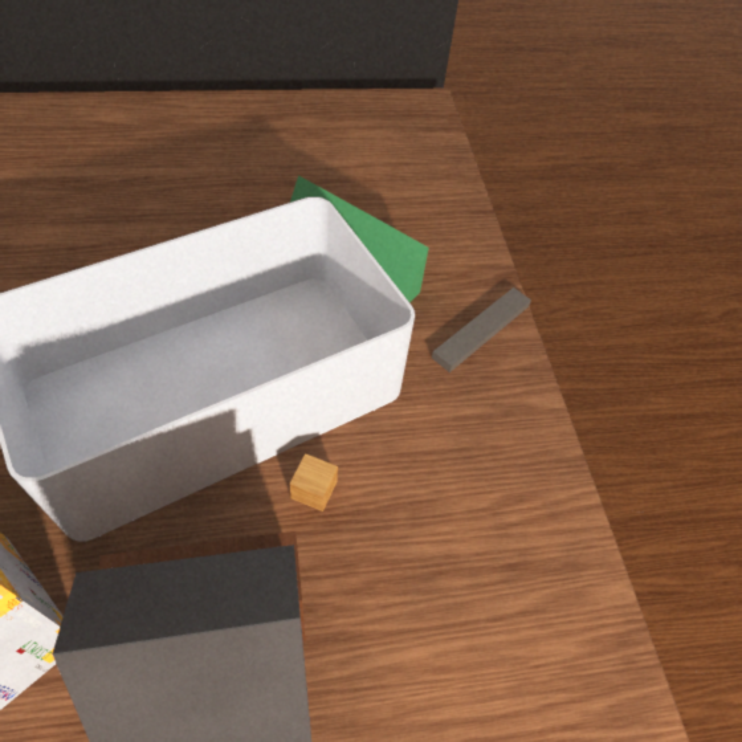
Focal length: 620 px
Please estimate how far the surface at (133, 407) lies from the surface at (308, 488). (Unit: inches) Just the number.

6.6

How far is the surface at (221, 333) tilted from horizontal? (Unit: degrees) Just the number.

0

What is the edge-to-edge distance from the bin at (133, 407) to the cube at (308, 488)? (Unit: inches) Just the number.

0.9

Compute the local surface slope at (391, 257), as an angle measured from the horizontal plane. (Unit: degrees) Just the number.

60

